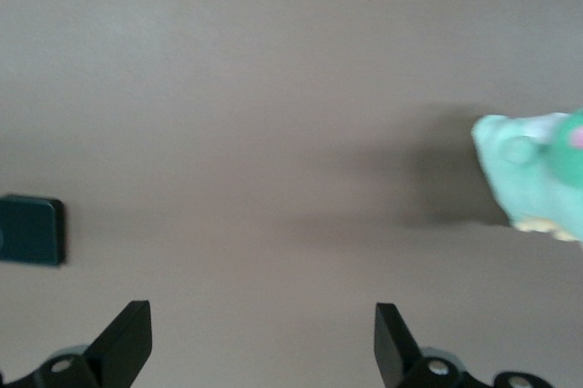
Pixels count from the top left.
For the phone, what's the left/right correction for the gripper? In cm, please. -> 29.3 cm to the left.
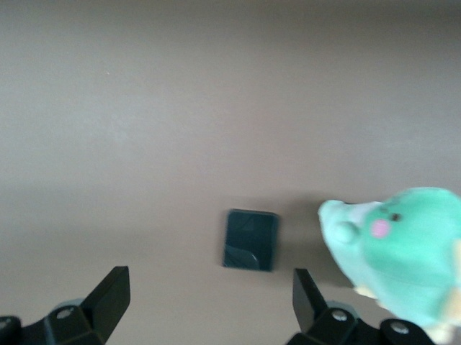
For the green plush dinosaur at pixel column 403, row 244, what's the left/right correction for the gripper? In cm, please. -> 15.5 cm to the right.
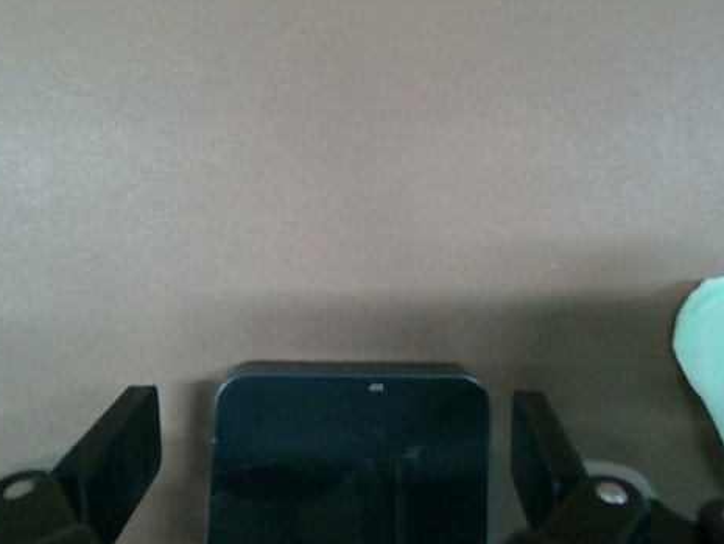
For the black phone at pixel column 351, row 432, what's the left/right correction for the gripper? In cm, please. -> 0.3 cm to the right.
